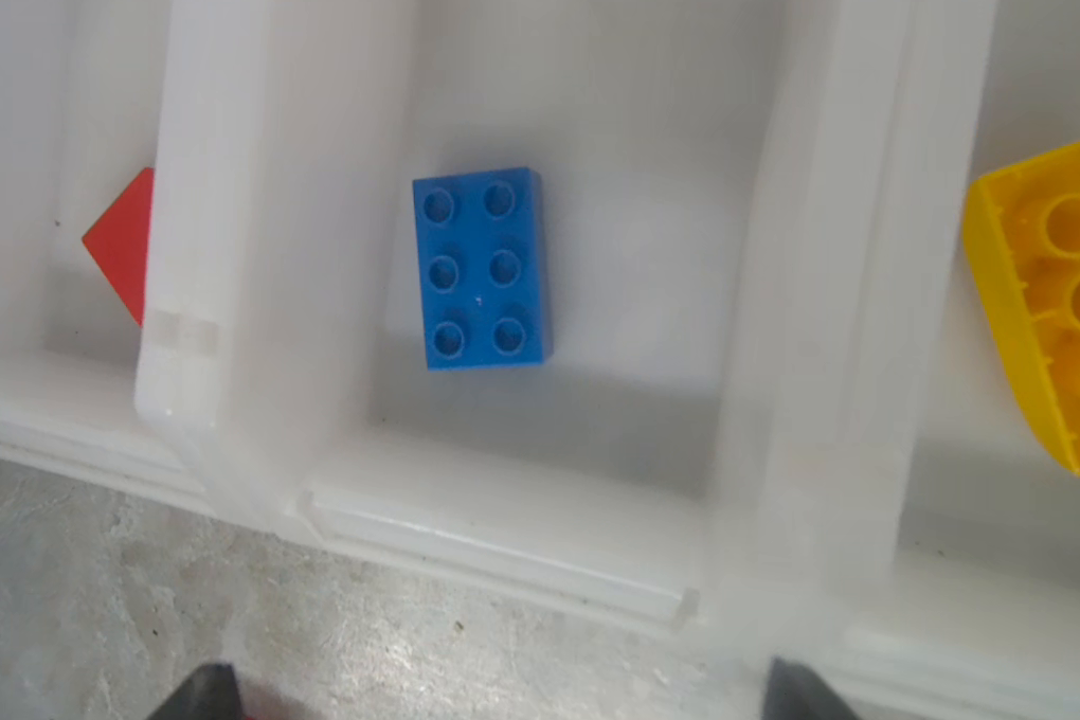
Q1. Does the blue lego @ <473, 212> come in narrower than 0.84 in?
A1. No

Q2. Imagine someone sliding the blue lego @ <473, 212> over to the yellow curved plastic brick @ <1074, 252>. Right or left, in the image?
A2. Right

